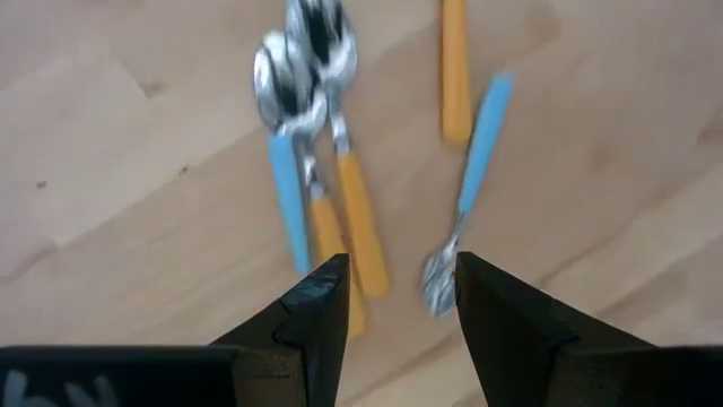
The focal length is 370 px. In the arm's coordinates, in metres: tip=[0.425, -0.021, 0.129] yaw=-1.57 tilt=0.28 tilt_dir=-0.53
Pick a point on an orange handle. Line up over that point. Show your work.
Orange handle: at (367, 256)
Going straight down, the gripper lands at: (352, 216)
Offset right in the image ~ 0.009 m
Offset up in the image ~ -0.026 m
Image right, in the arm's axes = (cos(yaw), sin(yaw)) = (cos(-1.57), sin(-1.57)) = (0.001, -1.000)
Image up, in the arm's axes = (-sin(yaw), cos(yaw)) = (1.000, 0.001)
Move = offset right * image right + offset up * image up = 0.009 * (0.001, -1.000) + (-0.026) * (1.000, 0.001) = (-0.026, -0.009) m
Goal = tip + move = (0.425, -0.021) + (-0.026, -0.009) = (0.399, -0.030) m
Length of the move = sqrt((-0.026)**2 + (-0.009)**2) = 0.028 m
Lined up before the move (within 0.02 m)? 0.028 >= 0.02, so no
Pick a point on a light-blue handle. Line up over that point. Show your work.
Light-blue handle: at (490, 118)
Going straight down, the gripper lands at: (352, 216)
Offset right in the image ~ 0.088 m
Offset up in the image ~ 0.062 m
Image right, in the arm's axes = (cos(yaw), sin(yaw)) = (cos(-1.57), sin(-1.57)) = (0.001, -1.000)
Image up, in the arm's axes = (-sin(yaw), cos(yaw)) = (1.000, 0.001)
Move = offset right * image right + offset up * image up = 0.088 * (0.001, -1.000) + 0.062 * (1.000, 0.001) = (0.062, -0.088) m
Goal = tip + move = (0.425, -0.021) + (0.062, -0.088) = (0.487, -0.109) m
Length of the move = sqrt(0.062**2 + (-0.088)**2) = 0.108 m
Lined up before the move (within 0.02 m)? 0.108 >= 0.02, so no
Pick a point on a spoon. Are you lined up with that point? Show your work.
Spoon: at (437, 277)
Going straight down, the gripper lands at: (352, 216)
Offset right in the image ~ 0.058 m
Offset up in the image ~ -0.044 m
Image right, in the arm's axes = (cos(yaw), sin(yaw)) = (cos(-1.57), sin(-1.57)) = (0.001, -1.000)
Image up, in the arm's axes = (-sin(yaw), cos(yaw)) = (1.000, 0.001)
Move = offset right * image right + offset up * image up = 0.058 * (0.001, -1.000) + (-0.044) * (1.000, 0.001) = (-0.044, -0.058) m
Goal = tip + move = (0.425, -0.021) + (-0.044, -0.058) = (0.381, -0.079) m
Length of the move = sqrt((-0.044)**2 + (-0.058)**2) = 0.073 m
Lined up (within 0.02 m)? 0.073 >= 0.02, so no
